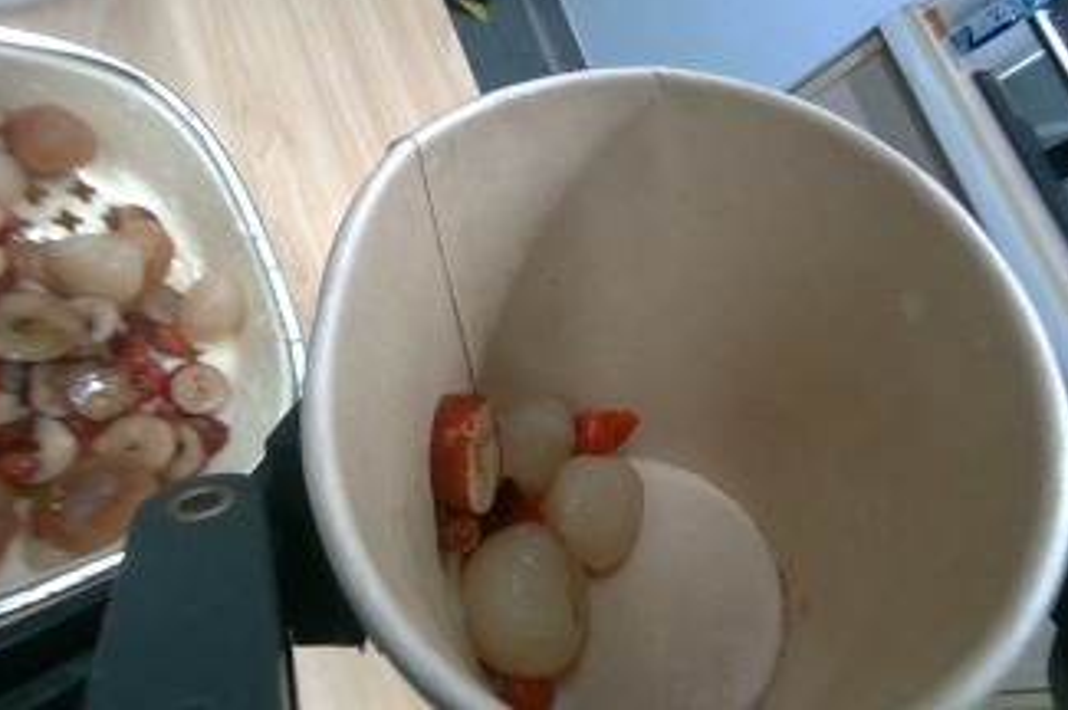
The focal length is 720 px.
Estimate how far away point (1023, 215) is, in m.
1.237
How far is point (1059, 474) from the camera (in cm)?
6.7
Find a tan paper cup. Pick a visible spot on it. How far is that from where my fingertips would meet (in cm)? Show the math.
Where the fingertips would meet: pixel (632, 370), depth ≈ 11.2 cm
Tan paper cup: pixel (642, 241), depth ≈ 12.2 cm
Forward = object depth − fingertip depth = 12.2 − 11.2 = 1.0 cm
Right of the fingertips ≈ 0.3 cm
Down from the fingertips ≈ -2.1 cm
Distance = √(forward² + right² + down²) = √(1.0² + 0.3² + (-2.1)²) = 2.3 cm
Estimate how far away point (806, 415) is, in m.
0.121
